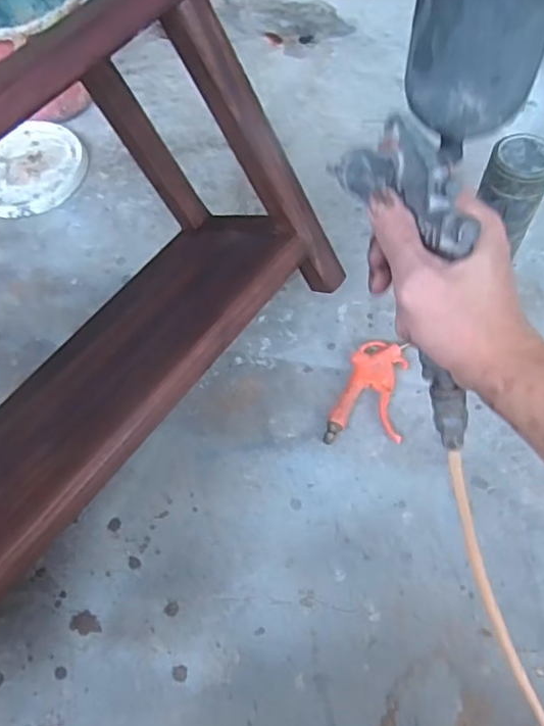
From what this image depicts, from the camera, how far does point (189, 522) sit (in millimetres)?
643

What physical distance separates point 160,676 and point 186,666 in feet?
0.089

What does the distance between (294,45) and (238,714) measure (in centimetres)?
105.2

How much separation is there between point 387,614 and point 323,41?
3.211 feet

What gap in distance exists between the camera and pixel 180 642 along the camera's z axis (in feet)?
1.897

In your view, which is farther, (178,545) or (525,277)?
(525,277)

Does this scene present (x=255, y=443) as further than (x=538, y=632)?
Yes

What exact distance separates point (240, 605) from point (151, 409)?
9.37 inches

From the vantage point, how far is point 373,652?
1.842 feet

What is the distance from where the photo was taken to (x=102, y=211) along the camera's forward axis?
887mm

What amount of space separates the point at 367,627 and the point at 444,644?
0.078 m

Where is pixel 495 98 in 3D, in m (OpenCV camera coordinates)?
(0.127, -0.149, 0.341)

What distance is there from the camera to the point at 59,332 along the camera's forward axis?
2.552 feet

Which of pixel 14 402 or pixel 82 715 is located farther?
pixel 14 402

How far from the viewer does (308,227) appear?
63.5 cm

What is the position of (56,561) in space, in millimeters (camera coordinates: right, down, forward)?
(-239, 220, 622)

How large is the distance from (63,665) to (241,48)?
38.92 inches

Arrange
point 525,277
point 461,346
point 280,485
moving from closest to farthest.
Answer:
point 461,346 < point 280,485 < point 525,277

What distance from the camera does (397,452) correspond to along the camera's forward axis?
67.9cm

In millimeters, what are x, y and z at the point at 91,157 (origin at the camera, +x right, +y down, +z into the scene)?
(-287, -322, 941)

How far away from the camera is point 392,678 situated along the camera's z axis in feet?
1.800

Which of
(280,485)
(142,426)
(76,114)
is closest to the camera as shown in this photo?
(142,426)

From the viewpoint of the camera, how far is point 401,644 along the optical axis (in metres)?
0.563
